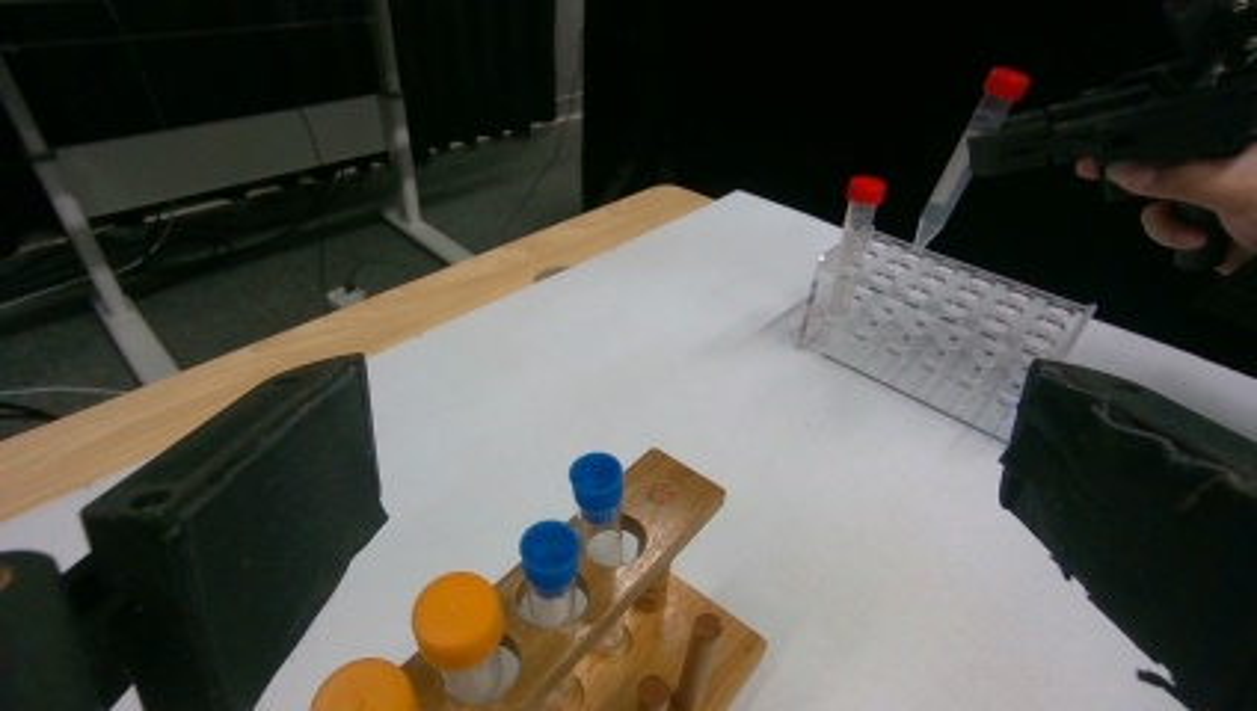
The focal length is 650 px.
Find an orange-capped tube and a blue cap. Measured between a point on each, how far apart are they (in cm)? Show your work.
Orange-capped tube: at (455, 614), depth ~ 15.4 cm
Blue cap: at (552, 540), depth ~ 17.6 cm
Offset across the image ~ 2.4 cm
Depth offset = 17.6 - 15.4 = 2.2 cm
Distance = sqrt(offset across the image**2 + depth offset**2) = sqrt(2.4**2 + 2.2**2) = 3.3 cm
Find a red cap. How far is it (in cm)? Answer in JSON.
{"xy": [1006, 84], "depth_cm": 35.6}
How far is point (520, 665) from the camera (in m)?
0.18
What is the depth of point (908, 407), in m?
0.42
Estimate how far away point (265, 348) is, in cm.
46.5
